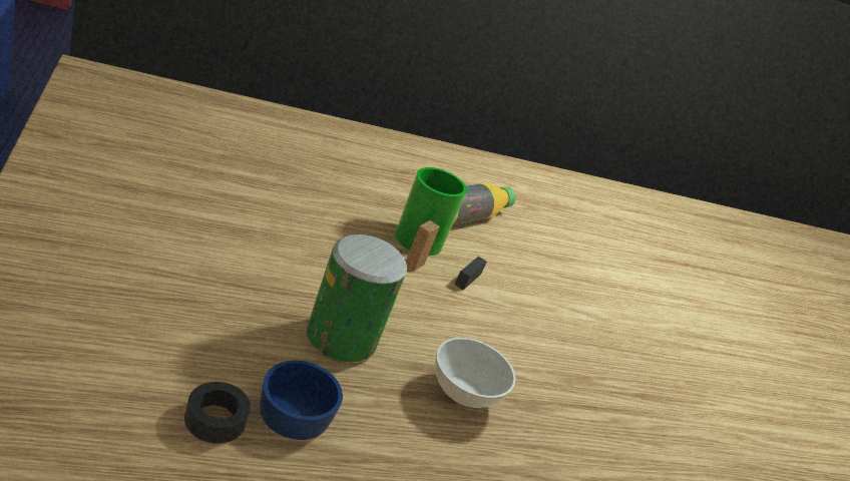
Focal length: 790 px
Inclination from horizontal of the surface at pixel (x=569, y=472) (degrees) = 0
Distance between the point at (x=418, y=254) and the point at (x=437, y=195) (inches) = 2.9
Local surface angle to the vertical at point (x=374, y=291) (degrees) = 0
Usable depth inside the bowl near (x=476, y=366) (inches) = 1.3
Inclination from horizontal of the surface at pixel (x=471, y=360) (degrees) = 56
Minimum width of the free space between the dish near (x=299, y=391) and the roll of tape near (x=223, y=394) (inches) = 0.4
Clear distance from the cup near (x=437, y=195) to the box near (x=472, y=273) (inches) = 1.8
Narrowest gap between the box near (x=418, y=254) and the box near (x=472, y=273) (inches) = 1.8
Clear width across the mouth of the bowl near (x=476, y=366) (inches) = 3.1
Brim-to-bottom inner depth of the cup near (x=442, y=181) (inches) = 3.4
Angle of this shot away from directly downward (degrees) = 59
